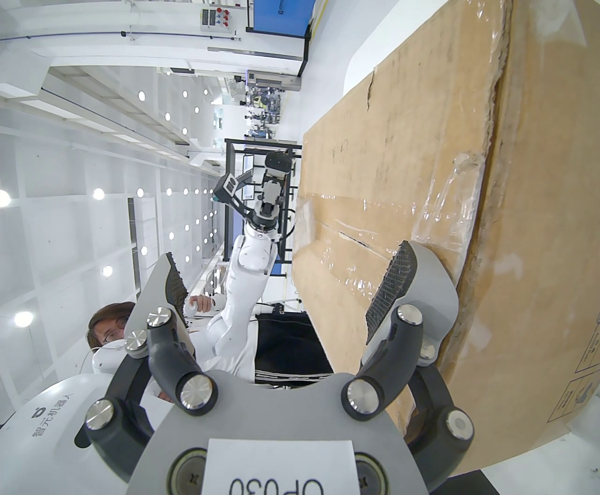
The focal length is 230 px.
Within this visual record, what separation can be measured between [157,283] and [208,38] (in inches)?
168.98

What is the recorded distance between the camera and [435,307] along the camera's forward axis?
75 millimetres

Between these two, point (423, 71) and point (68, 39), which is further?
point (68, 39)

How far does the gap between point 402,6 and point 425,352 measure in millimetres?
542

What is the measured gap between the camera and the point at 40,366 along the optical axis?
2780 mm

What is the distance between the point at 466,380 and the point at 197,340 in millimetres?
722

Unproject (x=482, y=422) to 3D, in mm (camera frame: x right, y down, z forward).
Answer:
(87, 80, 90)

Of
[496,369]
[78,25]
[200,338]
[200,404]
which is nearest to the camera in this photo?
[200,404]

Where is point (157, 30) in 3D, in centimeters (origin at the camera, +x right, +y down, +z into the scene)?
(-178.6, -293.3, 290.1)

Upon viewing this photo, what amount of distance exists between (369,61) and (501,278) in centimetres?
59.3

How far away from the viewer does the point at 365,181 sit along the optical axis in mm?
154

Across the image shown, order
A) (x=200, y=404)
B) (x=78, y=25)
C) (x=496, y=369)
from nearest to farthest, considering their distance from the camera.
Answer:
(x=200, y=404) → (x=496, y=369) → (x=78, y=25)

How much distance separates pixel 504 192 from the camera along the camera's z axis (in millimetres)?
68

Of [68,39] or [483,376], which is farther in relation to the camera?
[68,39]

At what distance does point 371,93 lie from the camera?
0.140 metres

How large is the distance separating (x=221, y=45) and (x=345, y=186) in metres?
4.168

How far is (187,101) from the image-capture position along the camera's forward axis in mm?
5253

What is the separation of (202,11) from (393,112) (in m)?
4.329

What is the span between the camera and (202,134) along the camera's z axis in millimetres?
5547

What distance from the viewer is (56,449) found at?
0.854 feet

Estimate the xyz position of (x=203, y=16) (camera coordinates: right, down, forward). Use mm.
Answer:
(-1152, -3125, 2905)

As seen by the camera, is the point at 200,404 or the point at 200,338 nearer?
the point at 200,404

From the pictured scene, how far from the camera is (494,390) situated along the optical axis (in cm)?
8.6
